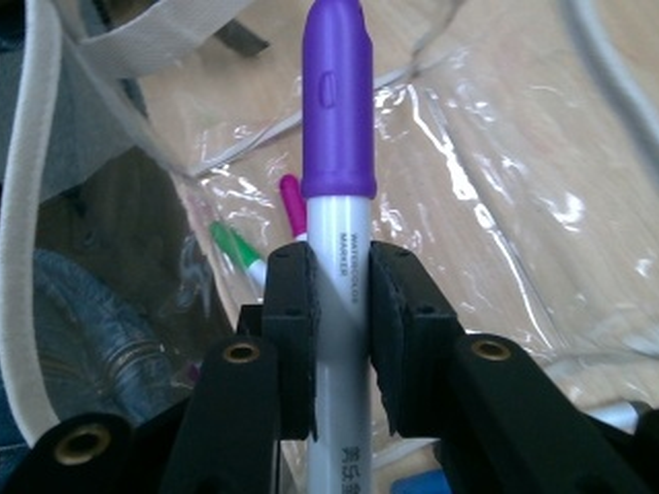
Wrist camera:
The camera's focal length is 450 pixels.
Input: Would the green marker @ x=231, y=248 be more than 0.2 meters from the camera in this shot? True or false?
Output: true
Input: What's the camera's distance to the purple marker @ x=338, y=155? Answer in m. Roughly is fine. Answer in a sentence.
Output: Relative to the camera, the purple marker @ x=338, y=155 sits at a depth of 0.09 meters.
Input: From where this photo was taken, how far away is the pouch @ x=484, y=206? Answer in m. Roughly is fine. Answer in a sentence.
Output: In this image, the depth of the pouch @ x=484, y=206 is roughly 0.33 meters.
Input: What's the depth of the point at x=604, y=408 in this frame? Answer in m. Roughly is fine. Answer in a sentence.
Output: The distance between the camera and the point at x=604, y=408 comes out to 0.29 meters.
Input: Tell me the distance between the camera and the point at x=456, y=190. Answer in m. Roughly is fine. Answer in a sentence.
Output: The estimated depth of the point at x=456, y=190 from the camera is 0.33 meters.
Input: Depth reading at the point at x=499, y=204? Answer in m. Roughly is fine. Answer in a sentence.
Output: As far as I can tell, the point at x=499, y=204 is 0.33 meters from the camera.
